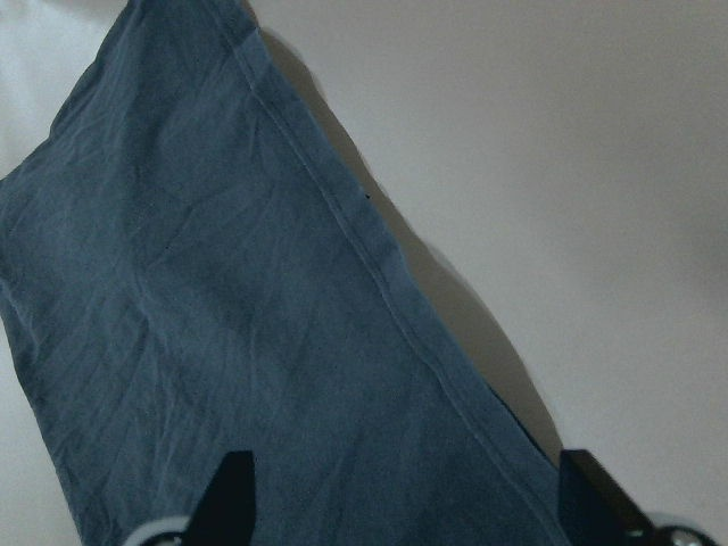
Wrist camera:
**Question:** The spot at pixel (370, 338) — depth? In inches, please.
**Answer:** 11.0 in

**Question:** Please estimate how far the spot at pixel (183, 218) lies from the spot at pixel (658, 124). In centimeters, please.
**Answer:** 30.1 cm

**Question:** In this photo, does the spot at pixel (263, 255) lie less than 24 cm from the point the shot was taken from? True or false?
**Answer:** false

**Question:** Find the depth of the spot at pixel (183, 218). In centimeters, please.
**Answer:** 38.0 cm

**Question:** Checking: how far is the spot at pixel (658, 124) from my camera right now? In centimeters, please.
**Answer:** 22.4 cm

